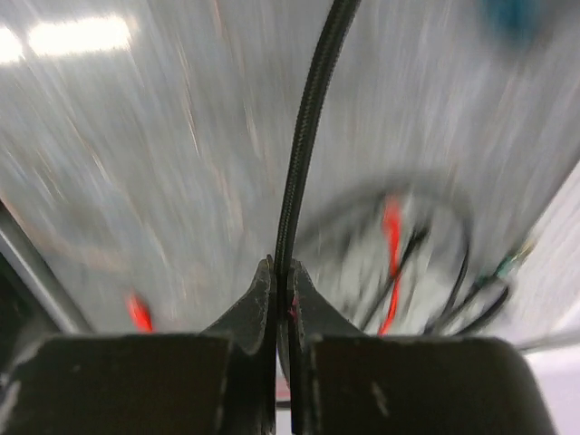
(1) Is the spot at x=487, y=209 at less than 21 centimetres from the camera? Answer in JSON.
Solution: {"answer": false}
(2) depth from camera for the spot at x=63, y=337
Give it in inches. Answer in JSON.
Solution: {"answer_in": 1.4}
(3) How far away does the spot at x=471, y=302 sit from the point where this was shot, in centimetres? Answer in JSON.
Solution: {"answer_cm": 45.4}
